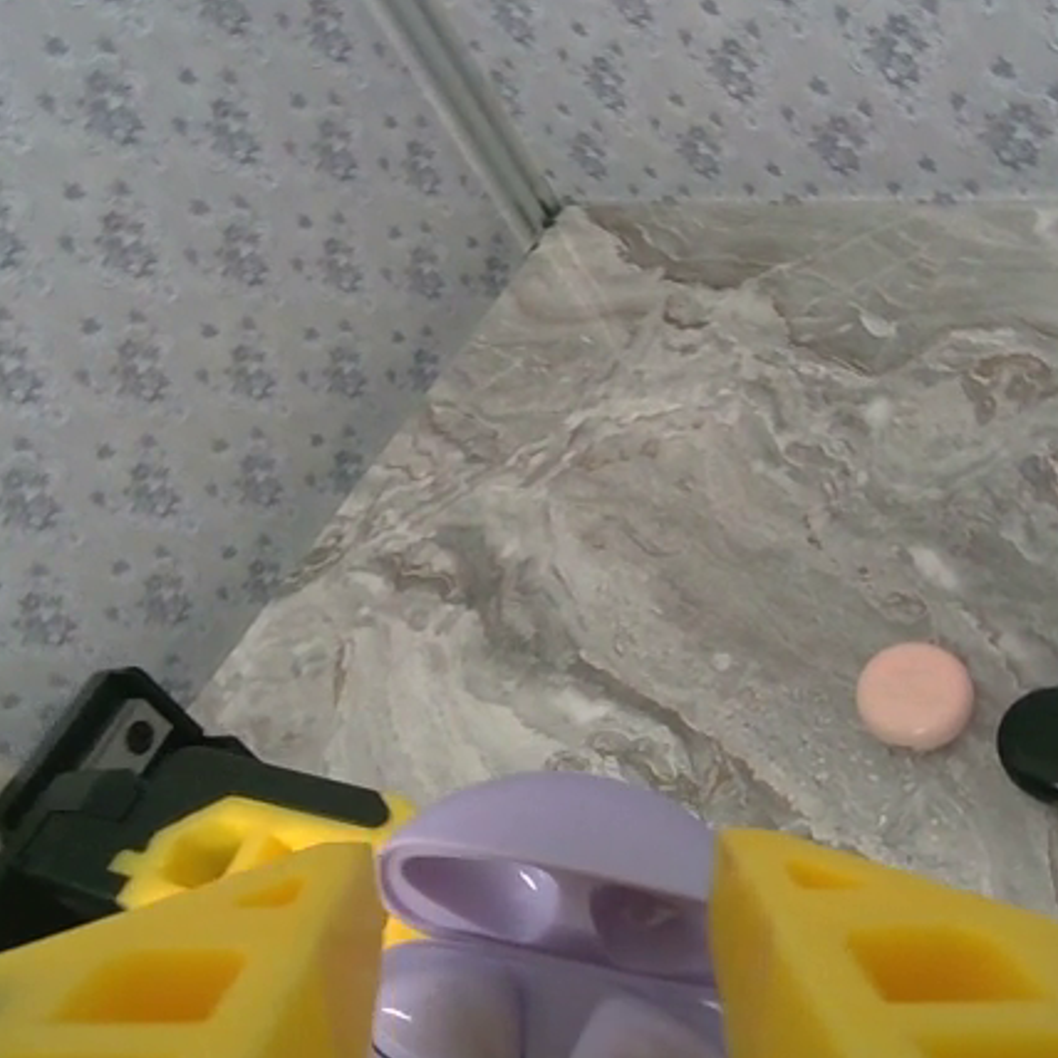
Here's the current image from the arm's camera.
If a text caption were centered exactly between the case lid and the pink disc, on which side of the caption would the pink disc be: right or left?
right
Does moving the pink disc leftward, as the camera sees it, eat into the gap between it and the case lid?
yes
If this image were a map with north pointing down, which of the case lid or the earbud at pixel (449, 1027) would lie further north?
the earbud
